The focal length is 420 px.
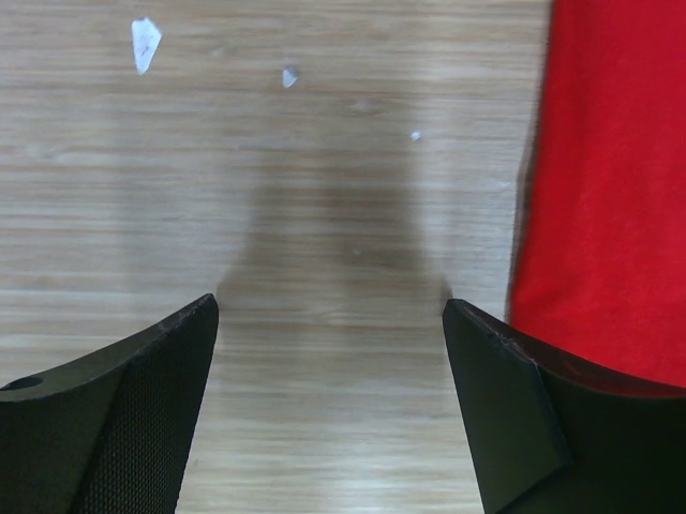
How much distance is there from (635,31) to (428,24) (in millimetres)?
64

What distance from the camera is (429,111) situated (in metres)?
0.138

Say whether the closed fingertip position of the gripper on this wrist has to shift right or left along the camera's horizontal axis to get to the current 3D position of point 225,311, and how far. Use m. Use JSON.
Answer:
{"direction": "left", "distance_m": 0.040}

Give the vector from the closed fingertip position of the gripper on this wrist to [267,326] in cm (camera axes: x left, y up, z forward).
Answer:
(2.5, -0.6, 0.6)

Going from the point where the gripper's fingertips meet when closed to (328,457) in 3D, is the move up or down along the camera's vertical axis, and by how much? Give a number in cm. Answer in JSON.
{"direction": "down", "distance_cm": 6.1}

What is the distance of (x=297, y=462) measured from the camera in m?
0.169

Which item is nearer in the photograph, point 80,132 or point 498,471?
point 498,471

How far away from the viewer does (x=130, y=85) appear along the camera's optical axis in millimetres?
136

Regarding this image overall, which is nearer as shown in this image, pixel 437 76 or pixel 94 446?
pixel 94 446

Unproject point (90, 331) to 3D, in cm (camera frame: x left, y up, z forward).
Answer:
(9.5, -2.7, 15.6)

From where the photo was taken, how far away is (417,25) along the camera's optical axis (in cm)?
13.2

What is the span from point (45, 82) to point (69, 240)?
0.052m

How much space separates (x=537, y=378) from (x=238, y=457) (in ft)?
0.425

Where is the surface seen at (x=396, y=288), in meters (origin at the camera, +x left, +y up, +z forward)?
(-0.019, -0.010, 0.152)

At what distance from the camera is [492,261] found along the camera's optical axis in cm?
14.9

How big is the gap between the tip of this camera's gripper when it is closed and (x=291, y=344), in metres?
0.022

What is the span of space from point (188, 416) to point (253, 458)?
61 millimetres

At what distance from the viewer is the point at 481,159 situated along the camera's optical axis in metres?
0.141

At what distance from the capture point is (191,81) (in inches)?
5.35

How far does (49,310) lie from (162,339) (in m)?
0.082

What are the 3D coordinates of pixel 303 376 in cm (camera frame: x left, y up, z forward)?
(1.5, -4.4, 16.0)

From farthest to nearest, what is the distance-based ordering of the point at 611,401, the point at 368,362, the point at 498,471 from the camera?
the point at 368,362
the point at 498,471
the point at 611,401

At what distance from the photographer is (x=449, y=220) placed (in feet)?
0.479

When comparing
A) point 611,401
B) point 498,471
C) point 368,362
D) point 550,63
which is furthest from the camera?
point 368,362

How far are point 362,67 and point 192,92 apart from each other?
0.056 m

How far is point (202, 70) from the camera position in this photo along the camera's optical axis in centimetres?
13.5

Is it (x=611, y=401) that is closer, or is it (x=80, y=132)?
(x=611, y=401)
